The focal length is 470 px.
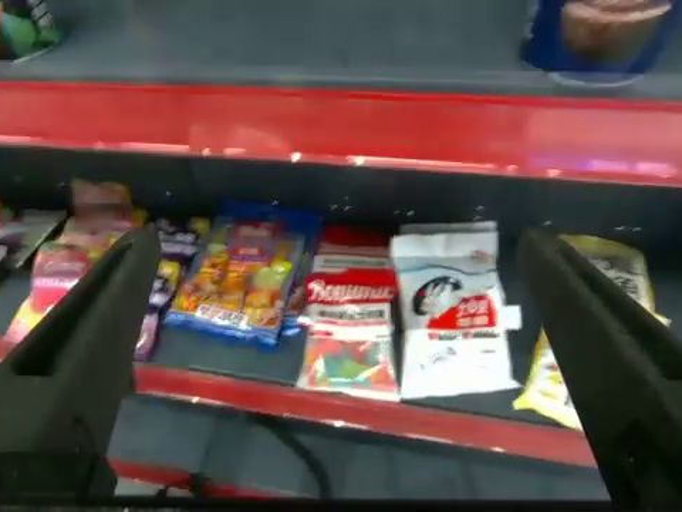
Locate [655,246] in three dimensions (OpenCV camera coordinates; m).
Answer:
(0.447, -0.013, 0.704)

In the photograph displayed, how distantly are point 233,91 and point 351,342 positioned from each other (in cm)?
39.8

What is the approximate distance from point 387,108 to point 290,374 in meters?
0.420

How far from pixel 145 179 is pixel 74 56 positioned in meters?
0.489

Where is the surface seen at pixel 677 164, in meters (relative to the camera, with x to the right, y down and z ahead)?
(0.166, -0.046, 0.246)

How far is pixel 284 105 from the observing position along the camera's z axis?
258 millimetres

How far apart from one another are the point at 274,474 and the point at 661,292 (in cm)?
70.8

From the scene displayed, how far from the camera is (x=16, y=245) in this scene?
2.452 ft

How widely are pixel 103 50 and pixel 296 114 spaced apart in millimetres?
152

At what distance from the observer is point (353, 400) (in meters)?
0.574

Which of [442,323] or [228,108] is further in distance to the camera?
[442,323]

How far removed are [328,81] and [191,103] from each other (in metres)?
0.081

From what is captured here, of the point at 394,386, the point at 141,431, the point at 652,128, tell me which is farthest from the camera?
the point at 141,431

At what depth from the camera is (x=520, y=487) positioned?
87.1 cm

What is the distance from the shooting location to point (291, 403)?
58.6cm

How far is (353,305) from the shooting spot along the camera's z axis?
2.001 feet

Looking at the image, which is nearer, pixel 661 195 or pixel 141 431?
pixel 661 195

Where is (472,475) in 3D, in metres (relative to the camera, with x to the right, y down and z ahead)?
(0.241, 0.406, 0.883)

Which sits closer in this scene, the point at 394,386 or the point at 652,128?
the point at 652,128

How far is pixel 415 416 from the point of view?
1.862ft

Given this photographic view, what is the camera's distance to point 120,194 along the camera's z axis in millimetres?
793

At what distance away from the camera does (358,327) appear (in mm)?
598

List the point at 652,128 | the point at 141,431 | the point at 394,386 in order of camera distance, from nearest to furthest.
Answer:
1. the point at 652,128
2. the point at 394,386
3. the point at 141,431
